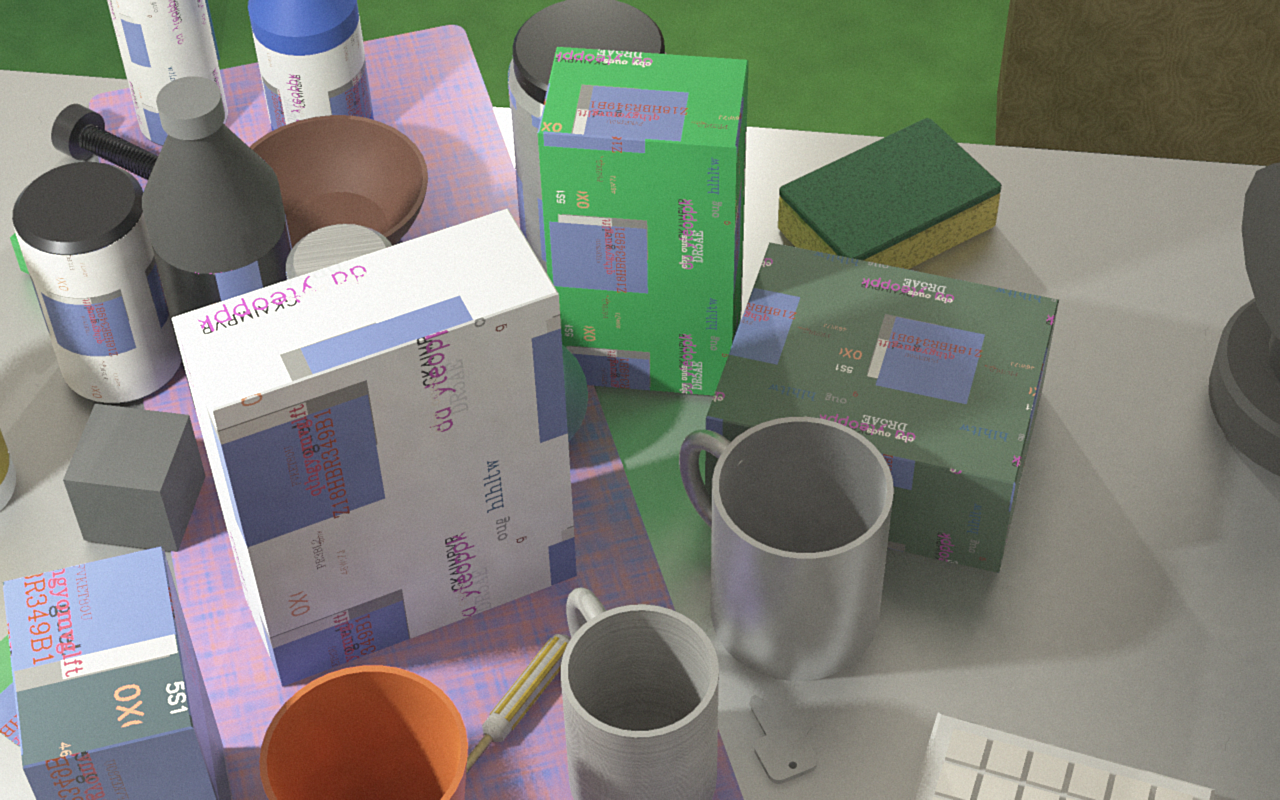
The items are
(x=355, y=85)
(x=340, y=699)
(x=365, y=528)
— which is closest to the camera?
(x=340, y=699)

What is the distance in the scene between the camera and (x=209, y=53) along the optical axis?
1.27 m

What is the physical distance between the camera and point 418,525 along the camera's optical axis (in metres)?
1.02

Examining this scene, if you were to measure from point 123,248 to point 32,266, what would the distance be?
0.160ft

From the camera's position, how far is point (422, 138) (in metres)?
1.31

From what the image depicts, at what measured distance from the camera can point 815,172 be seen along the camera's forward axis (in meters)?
1.24

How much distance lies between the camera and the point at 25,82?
1.35 meters

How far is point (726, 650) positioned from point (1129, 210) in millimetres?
384

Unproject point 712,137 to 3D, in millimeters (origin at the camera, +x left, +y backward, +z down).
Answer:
(-34, -1041, -124)

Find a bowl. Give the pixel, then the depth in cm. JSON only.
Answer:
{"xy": [346, 175], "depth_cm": 127.6}

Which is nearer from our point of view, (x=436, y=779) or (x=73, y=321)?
(x=436, y=779)

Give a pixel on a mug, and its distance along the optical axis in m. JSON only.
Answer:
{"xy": [796, 511], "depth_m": 1.090}

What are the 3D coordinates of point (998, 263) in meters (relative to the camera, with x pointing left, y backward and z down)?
(-0.202, -1.239, -0.077)

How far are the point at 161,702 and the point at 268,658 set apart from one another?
20.4 centimetres

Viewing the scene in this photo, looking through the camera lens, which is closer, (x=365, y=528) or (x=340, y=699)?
(x=340, y=699)

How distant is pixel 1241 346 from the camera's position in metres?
1.15

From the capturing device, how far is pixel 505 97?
8.897ft

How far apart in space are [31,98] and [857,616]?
2.076 feet

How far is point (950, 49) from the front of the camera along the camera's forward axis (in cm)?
275.7
